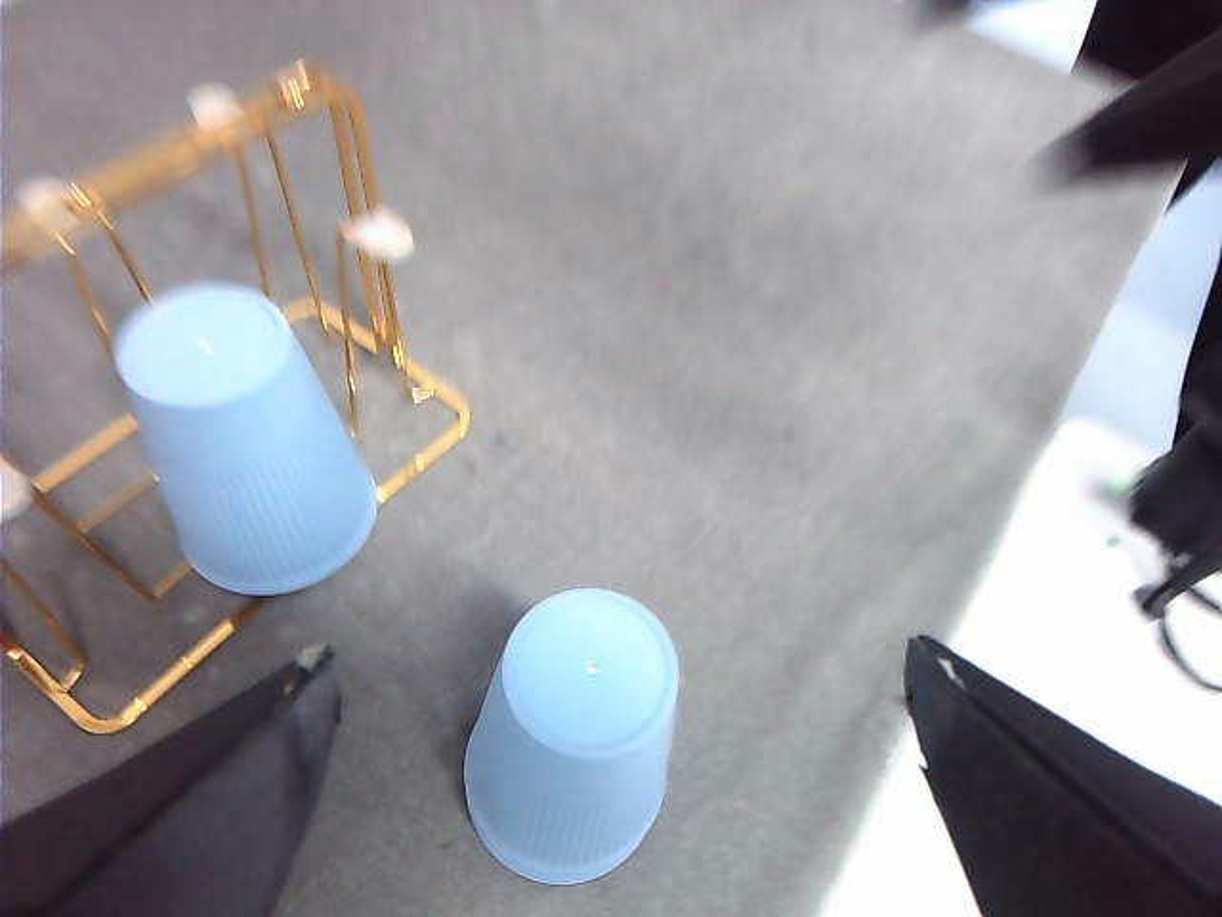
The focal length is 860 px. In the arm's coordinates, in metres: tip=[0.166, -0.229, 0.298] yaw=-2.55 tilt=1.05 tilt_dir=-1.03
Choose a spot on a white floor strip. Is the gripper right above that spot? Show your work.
White floor strip: pixel (1127, 575)
Where the gripper would land: below the image
Error right in the image ≈ 0.295 m
Error up in the image ≈ 0.195 m
Image right, in the arm's axes = (cos(yaw), sin(yaw)) = (cos(-2.55), sin(-2.55)) = (-0.830, -0.558)
Image up, in the arm's axes = (-sin(yaw), cos(yaw)) = (0.558, -0.830)
Move = error right * image right + error up * image up = 0.295 * (-0.830, -0.558) + 0.195 * (0.558, -0.830) = (-0.136, -0.326) m
Target = tip + move = (0.166, -0.229) + (-0.136, -0.326) = (0.030, -0.555) m
Distance to move = sqrt((-0.136)^2 + (-0.326)^2) = 0.353 m
Lined up (within 0.02 m)? 0.353 >= 0.02, so no
